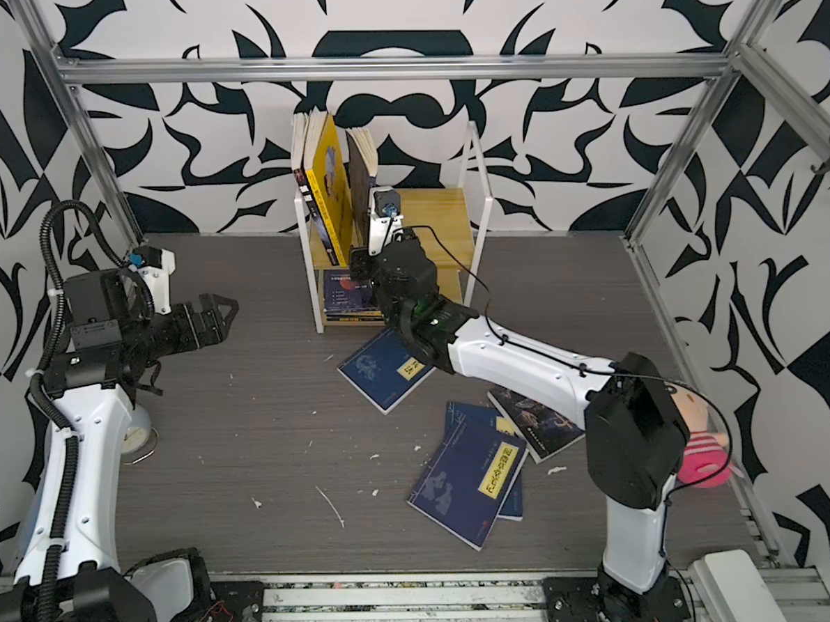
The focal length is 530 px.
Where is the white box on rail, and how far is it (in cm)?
(736, 600), 72.1 cm
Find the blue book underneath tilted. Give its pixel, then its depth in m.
(488, 418), 0.937 m
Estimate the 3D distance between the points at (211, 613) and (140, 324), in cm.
42.4
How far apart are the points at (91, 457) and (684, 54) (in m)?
1.113
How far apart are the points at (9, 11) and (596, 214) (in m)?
1.219
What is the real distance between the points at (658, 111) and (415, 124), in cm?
47.5
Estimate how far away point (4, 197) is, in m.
0.842
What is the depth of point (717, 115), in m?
1.017
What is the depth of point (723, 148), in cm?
100.2
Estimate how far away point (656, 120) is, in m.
1.058
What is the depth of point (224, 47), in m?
0.947
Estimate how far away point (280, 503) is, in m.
0.855
